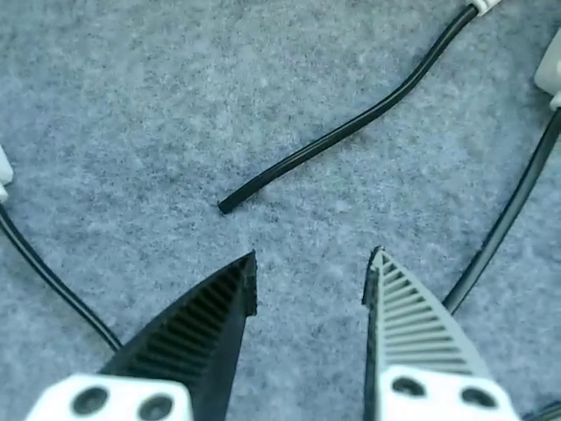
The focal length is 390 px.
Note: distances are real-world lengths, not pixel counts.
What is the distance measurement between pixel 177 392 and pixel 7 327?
10.3cm

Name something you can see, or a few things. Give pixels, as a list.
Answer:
- black cord (333, 140)

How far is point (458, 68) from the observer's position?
0.515 ft

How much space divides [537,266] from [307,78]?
11.2 cm

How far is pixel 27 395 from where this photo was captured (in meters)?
0.138

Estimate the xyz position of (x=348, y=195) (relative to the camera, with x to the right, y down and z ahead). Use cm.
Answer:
(2.6, -0.6, 15.0)

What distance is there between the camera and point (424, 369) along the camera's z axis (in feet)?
0.265

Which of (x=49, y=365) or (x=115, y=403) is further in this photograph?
(x=49, y=365)

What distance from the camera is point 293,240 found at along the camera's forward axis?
14.7 cm

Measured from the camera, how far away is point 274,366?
0.142 meters

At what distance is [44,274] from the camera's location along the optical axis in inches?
5.48

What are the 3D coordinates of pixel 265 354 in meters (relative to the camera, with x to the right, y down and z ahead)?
(-0.005, 0.051, 0.143)

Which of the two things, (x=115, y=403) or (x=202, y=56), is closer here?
(x=115, y=403)

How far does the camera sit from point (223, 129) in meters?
0.151

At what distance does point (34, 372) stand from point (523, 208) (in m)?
0.188

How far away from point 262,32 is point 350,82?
1.56 inches

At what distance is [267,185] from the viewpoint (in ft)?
0.491
